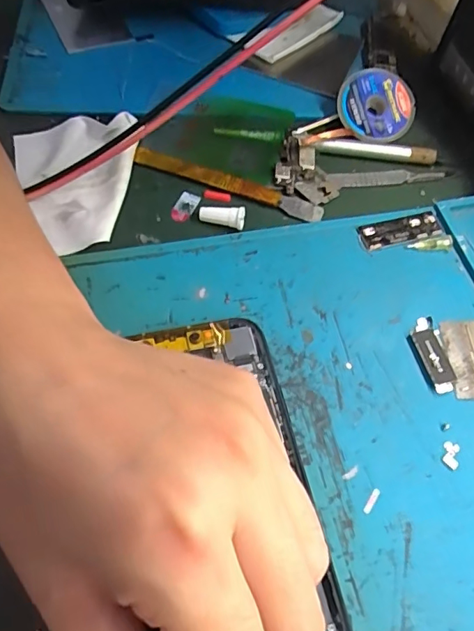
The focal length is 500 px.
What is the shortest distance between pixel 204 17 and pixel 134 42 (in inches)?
2.12

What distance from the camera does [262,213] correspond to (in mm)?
262

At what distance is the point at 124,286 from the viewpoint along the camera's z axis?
234mm

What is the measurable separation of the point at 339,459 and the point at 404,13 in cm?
32.6

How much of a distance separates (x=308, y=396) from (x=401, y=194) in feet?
0.44

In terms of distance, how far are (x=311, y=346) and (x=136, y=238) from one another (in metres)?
0.10

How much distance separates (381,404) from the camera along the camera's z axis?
0.701 feet

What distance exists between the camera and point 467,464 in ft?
0.67

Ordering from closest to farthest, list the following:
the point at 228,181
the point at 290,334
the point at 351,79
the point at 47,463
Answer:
1. the point at 47,463
2. the point at 290,334
3. the point at 228,181
4. the point at 351,79

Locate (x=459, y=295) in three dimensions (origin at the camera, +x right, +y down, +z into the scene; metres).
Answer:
(0.108, -0.010, 0.245)

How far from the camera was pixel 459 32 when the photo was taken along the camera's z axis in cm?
28.1

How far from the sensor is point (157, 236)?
0.830 feet

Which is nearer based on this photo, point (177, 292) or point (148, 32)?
point (177, 292)

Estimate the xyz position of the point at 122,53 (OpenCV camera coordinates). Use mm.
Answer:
(-70, -160, 303)

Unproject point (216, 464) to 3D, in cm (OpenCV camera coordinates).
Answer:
(-0.5, 3.7, 12.3)

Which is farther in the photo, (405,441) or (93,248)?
(93,248)

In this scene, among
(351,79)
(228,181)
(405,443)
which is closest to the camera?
(405,443)

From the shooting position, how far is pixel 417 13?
1.192 feet

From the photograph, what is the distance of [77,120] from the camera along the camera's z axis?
275 millimetres

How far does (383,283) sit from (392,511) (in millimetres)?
106

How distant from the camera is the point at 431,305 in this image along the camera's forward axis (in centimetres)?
24.1

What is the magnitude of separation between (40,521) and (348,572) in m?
0.11
